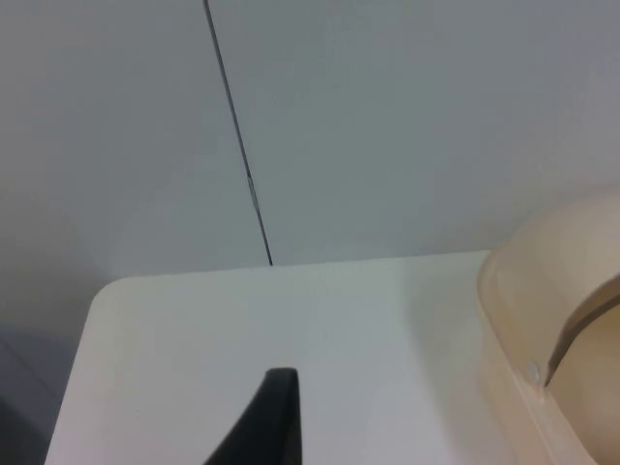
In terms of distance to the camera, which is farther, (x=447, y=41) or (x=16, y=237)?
(x=16, y=237)

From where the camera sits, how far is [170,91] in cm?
52.4

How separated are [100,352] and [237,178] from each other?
0.250m

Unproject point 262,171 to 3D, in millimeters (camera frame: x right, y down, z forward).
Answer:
(-52, -72, 602)

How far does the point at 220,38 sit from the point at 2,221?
339 millimetres

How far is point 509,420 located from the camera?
0.519m

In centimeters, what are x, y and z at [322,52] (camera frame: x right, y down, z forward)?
(0.7, -15.9, 49.9)

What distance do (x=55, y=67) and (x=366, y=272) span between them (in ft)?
1.278

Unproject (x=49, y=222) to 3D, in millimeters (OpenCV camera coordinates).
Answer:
(-287, -23, 652)

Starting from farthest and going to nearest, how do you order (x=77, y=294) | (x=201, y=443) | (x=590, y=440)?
(x=77, y=294) → (x=201, y=443) → (x=590, y=440)

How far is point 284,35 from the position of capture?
48.6 centimetres

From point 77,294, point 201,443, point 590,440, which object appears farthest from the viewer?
point 77,294

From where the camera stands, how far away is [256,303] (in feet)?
2.253

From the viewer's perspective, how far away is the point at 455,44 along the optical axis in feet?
1.633

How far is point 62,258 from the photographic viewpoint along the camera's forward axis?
698mm

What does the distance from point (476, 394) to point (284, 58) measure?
1.193ft

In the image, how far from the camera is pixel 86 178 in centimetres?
60.4

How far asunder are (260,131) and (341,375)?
259 mm

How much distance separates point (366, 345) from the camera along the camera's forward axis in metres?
0.634

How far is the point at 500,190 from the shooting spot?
63.2 centimetres

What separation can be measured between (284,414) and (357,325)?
1.750 feet

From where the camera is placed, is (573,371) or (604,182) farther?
(604,182)

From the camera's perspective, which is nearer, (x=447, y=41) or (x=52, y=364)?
(x=447, y=41)
